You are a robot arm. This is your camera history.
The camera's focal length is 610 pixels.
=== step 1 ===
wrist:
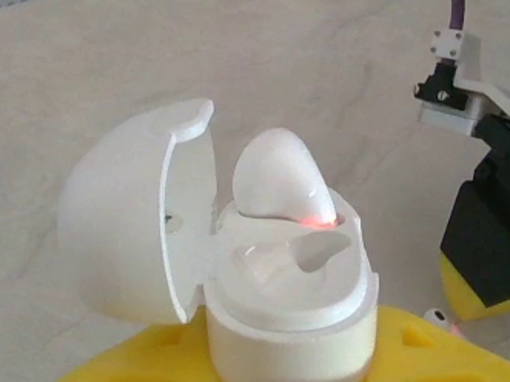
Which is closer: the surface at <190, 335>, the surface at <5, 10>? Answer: the surface at <190, 335>
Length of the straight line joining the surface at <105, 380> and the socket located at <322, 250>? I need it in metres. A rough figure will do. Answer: about 0.03 meters
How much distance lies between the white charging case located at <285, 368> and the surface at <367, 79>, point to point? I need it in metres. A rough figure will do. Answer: about 0.44 meters
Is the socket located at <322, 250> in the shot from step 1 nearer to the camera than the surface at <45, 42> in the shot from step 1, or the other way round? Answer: the socket located at <322, 250> in the shot from step 1
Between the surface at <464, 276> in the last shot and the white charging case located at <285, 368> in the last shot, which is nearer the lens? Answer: the white charging case located at <285, 368> in the last shot
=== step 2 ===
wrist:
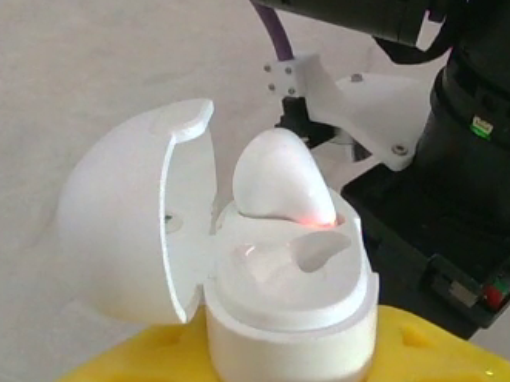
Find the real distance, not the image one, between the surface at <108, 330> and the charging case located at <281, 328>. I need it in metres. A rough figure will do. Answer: about 0.27 meters
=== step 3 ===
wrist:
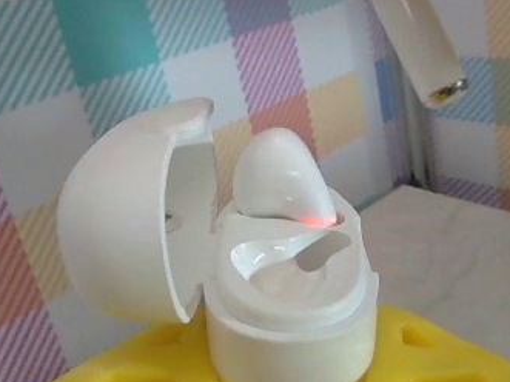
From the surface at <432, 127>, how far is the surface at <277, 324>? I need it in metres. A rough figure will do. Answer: about 0.80 meters
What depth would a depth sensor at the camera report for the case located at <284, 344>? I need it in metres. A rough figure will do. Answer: about 0.07 meters
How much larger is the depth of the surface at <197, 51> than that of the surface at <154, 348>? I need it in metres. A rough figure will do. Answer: about 0.54 meters
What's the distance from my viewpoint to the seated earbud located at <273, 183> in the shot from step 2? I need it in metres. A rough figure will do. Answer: about 0.08 meters
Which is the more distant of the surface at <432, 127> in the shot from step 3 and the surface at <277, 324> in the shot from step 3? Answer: the surface at <432, 127> in the shot from step 3
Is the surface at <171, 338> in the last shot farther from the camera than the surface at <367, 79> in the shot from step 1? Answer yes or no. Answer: no
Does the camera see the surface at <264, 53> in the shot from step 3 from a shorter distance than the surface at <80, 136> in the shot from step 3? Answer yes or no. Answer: no
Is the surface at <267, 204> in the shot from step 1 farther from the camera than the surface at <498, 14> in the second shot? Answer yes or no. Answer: no
